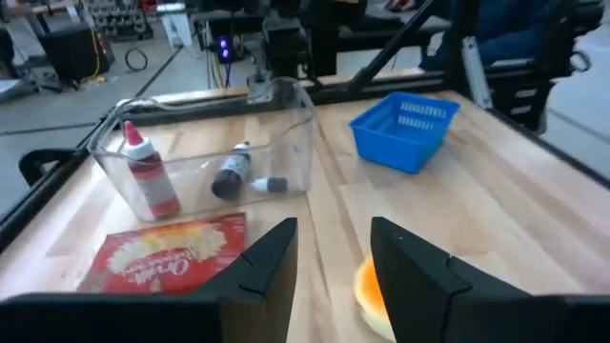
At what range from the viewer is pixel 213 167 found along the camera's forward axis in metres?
0.361

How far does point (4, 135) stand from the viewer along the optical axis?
2.694 metres

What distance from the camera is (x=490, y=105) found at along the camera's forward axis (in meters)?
0.584

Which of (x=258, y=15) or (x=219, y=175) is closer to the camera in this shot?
(x=219, y=175)

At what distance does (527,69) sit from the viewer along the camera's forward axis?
2.256 ft

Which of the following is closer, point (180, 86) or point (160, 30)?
point (180, 86)

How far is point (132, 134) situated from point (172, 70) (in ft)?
13.551

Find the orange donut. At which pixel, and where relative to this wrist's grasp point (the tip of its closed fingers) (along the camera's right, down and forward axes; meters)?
(367,290), offset (0.039, 0.076, 0.144)

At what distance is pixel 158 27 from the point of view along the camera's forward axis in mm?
5282

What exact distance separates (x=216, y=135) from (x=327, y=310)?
15.40 inches

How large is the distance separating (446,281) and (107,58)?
5015mm

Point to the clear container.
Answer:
(211, 153)

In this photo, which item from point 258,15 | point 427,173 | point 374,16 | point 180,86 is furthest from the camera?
point 180,86

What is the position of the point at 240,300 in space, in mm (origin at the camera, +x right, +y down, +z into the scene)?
(-10, 18, 45)

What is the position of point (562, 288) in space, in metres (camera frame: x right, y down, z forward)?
(0.227, 0.102, 0.272)

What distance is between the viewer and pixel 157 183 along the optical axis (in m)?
0.354

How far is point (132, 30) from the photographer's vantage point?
499.4cm

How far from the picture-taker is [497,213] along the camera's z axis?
35.4cm

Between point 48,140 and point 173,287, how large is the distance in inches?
121.43
